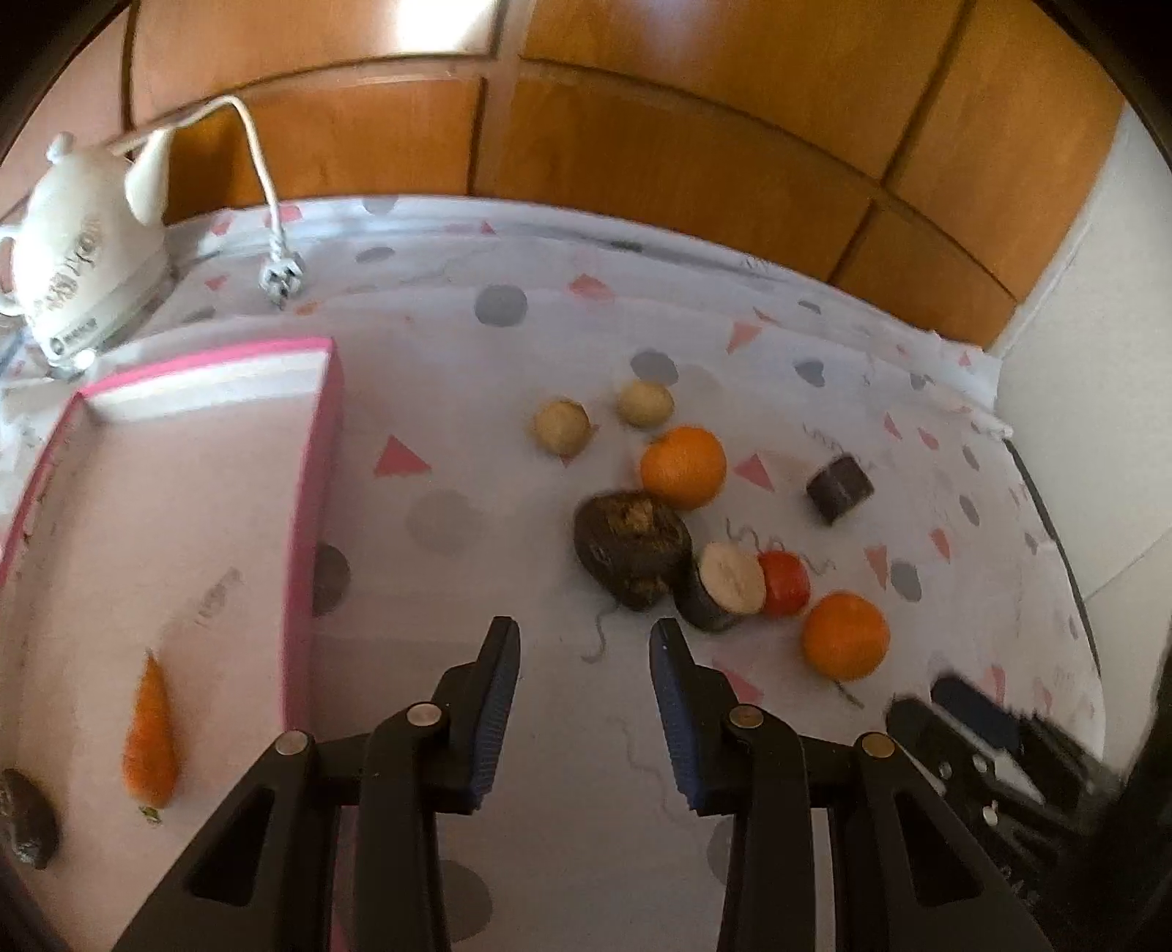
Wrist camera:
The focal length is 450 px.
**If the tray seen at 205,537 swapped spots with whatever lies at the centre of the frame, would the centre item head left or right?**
left

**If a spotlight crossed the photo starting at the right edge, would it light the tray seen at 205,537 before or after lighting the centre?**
after

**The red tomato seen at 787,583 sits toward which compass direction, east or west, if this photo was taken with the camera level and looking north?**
east

